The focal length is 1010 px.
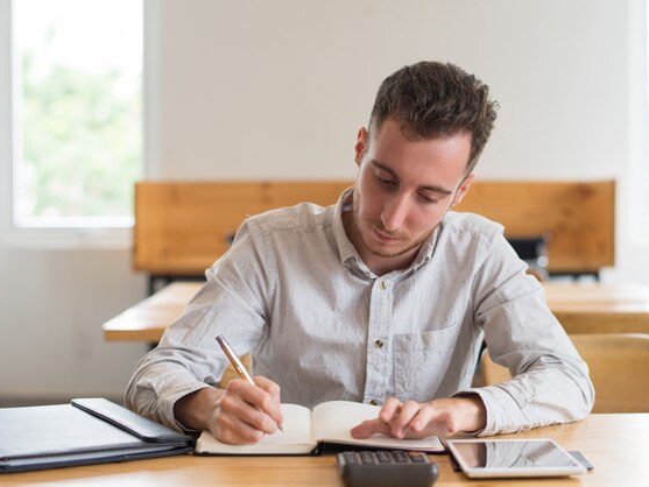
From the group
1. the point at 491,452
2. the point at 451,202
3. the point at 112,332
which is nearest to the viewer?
the point at 491,452

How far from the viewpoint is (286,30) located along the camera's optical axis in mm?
4846

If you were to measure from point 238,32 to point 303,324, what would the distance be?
3392 mm

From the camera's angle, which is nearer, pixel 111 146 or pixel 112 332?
pixel 112 332

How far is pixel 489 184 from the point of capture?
15.7 ft

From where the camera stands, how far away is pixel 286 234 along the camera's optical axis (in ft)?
5.67

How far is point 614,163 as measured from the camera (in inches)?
192

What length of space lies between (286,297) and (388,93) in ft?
1.24

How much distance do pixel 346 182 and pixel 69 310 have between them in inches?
59.0

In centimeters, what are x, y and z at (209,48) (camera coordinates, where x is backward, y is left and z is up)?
(-485, 55, 93)

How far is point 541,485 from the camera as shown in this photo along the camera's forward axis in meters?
1.15

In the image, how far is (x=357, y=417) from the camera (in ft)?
4.51

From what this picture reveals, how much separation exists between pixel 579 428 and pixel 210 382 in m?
0.57

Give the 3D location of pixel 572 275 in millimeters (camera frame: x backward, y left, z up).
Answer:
(-4796, -1179, -152)

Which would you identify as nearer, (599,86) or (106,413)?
(106,413)

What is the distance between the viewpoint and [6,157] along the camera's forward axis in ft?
16.3

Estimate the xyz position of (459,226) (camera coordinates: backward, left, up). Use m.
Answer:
(-1.76, -0.24, 0.03)

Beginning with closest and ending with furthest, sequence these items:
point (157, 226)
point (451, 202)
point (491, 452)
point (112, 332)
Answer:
point (491, 452)
point (451, 202)
point (112, 332)
point (157, 226)

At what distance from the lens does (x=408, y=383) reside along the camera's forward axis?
5.50ft

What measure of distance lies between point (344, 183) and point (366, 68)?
1.88 ft

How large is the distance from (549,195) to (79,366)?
2.44m

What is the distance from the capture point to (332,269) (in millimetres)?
1685

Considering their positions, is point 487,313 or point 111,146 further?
point 111,146
